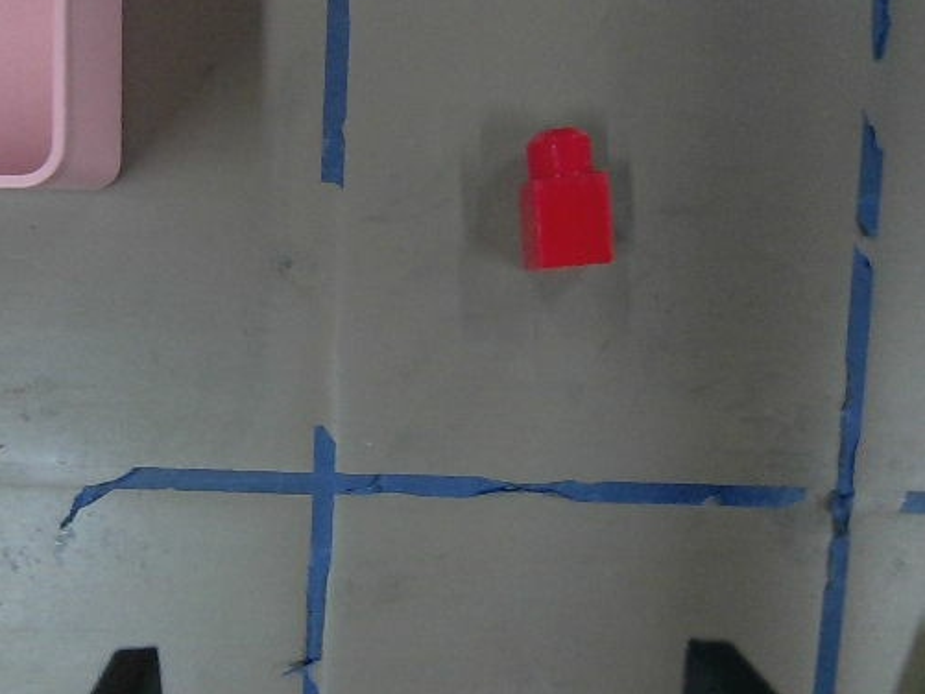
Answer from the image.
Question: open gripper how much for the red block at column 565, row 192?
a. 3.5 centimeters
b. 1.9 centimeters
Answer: a.

